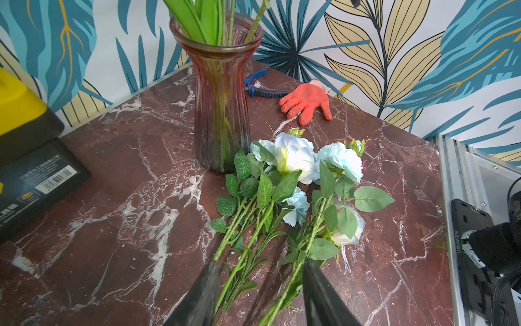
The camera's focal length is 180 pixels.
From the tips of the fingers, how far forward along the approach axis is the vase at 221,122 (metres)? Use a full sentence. The forward offset of the vase at 221,122 from the gripper's fingertips along the gripper's pointing direction is 0.197 m.
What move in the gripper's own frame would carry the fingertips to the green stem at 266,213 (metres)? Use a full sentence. Using the gripper's own axes, the move from the fingertips to the green stem at 266,213 is 0.010 m to the right, 0.099 m down and 0.150 m forward.
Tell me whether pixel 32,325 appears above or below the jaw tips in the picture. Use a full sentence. In the picture, pixel 32,325 is below the jaw tips.
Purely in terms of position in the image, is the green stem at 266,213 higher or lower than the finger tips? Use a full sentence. The green stem at 266,213 is higher in the image.
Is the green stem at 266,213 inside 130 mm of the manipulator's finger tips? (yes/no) no
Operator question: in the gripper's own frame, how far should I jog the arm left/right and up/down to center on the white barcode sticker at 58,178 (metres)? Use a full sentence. To line the gripper up with the white barcode sticker at 58,178 in its own frame, it should move 0.286 m to the left and 0.048 m down.
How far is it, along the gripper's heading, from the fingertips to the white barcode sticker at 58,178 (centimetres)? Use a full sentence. To be level with the white barcode sticker at 58,178, the gripper must still advance 16.0 cm.
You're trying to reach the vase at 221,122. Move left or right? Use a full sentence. The vase at 221,122 lies to the gripper's left.
